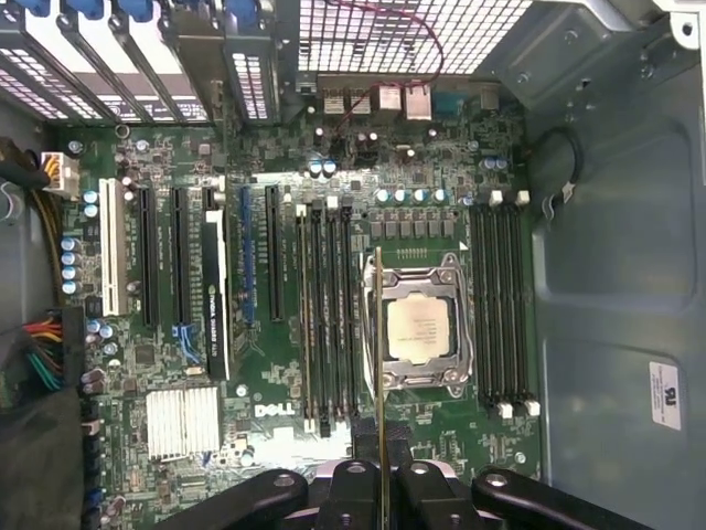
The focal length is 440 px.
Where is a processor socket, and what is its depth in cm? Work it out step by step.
Location: (427, 348)
Endpoints: (414, 268), (417, 386)
Span in pixels = √((417 - 414)² + (386 - 268)²) = 118 px
Real span ≈ 8.2 cm
Distance from the camera = focal length · real span / span in pixels = 440 · 8.2 / 118 = 30.6 cm
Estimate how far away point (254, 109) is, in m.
0.27
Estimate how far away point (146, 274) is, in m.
0.28
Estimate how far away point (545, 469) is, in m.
0.31
